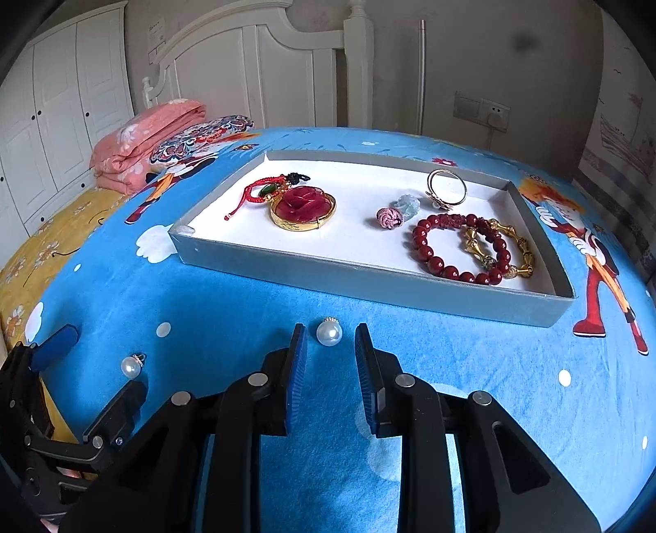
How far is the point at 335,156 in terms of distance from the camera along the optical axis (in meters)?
0.261

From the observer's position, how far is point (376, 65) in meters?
0.595

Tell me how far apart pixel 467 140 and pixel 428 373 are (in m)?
0.781

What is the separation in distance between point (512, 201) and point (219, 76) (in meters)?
1.201

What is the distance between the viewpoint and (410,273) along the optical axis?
12.6 centimetres

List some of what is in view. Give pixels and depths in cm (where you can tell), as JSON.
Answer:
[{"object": "dark red bead bracelet", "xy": [454, 245]}, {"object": "gold bamboo-shaped bracelet", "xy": [524, 245]}, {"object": "bright blue cartoon sheet", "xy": [471, 355], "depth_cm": 12.2}, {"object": "tiny silver cap", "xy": [329, 333], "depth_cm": 12.9}, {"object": "small pink bead", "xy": [388, 217], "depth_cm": 18.8}, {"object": "red woven cord charm", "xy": [262, 191]}]

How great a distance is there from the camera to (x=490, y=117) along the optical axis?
53.7 cm

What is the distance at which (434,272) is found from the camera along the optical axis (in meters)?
0.160

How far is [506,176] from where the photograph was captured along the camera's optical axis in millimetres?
307

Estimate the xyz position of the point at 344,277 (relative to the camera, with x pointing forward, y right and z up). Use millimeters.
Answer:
(141, 8, -3)

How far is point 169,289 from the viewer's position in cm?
16.8

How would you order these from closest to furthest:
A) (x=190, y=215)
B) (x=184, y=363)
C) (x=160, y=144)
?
(x=184, y=363) < (x=190, y=215) < (x=160, y=144)

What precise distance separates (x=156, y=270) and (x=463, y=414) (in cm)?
23.2

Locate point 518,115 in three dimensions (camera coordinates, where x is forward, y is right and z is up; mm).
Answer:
(482, 558, 461)

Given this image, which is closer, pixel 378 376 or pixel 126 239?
pixel 378 376

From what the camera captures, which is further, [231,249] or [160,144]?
[160,144]

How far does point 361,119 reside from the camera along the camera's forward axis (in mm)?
698

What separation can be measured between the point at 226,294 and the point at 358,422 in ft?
0.385
